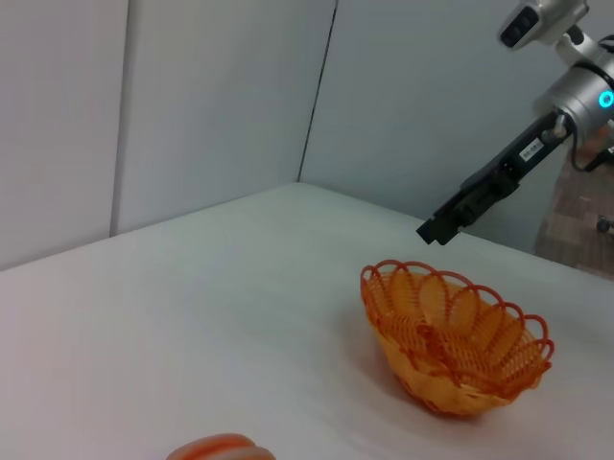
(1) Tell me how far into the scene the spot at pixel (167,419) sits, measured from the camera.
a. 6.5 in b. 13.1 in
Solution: b. 13.1 in
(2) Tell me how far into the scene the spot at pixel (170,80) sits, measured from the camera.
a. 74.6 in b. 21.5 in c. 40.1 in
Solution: b. 21.5 in
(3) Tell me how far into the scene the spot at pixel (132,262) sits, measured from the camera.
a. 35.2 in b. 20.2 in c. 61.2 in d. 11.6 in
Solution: b. 20.2 in
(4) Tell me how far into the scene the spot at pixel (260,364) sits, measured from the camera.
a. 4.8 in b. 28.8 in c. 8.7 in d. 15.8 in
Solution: d. 15.8 in
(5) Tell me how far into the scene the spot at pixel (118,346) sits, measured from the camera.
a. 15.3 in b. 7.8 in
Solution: a. 15.3 in
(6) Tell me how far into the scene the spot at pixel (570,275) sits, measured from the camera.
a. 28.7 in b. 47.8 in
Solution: a. 28.7 in
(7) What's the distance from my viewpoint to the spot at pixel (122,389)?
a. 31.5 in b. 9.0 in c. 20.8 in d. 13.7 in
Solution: d. 13.7 in
